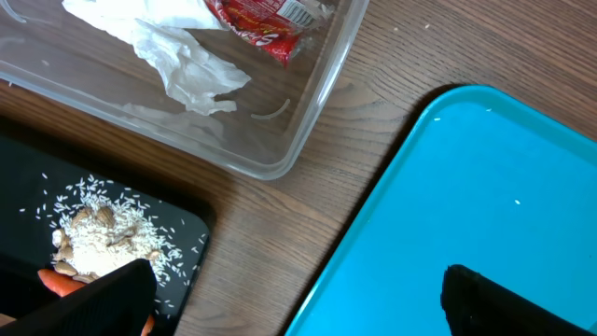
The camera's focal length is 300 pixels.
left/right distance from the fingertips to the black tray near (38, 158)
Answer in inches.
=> 10.1 inches to the left.
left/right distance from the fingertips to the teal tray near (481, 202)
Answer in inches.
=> 6.9 inches to the right.
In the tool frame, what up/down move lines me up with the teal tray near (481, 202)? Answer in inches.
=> 3.4 inches down.
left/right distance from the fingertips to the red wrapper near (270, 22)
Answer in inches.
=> 0.8 inches to the left.
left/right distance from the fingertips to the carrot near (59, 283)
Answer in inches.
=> 10.1 inches to the left.
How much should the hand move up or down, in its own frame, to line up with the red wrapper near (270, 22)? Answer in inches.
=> 2.8 inches up.
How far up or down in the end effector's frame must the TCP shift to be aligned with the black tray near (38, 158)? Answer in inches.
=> 1.9 inches down.
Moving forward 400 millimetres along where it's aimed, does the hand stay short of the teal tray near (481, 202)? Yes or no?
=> No.
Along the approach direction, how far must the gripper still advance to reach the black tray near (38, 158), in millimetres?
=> 198 millimetres.
